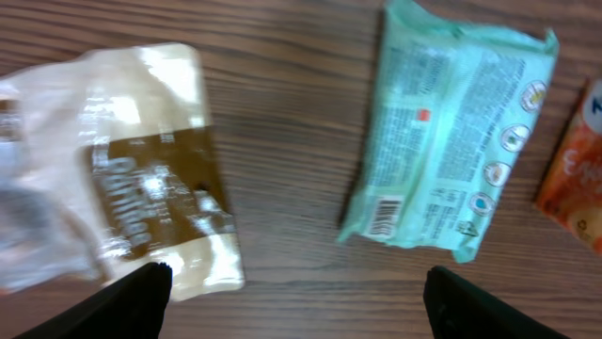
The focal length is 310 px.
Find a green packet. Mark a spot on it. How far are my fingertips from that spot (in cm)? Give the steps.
Where the fingertips would meet: pixel (297, 280), depth ≈ 9.5 cm
Green packet: pixel (465, 72), depth ≈ 13.3 cm
Ahead = object depth - fingertip depth = 13.3 - 9.5 = 3.8 cm
Right of the fingertips ≈ 7.4 cm
Down from the fingertips ≈ -7.7 cm
Distance = √(ahead² + right² + down²) = √(3.8² + 7.4² + (-7.7)²) = 11.3 cm
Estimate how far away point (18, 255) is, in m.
0.191
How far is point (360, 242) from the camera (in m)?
0.194
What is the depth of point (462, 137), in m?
0.145
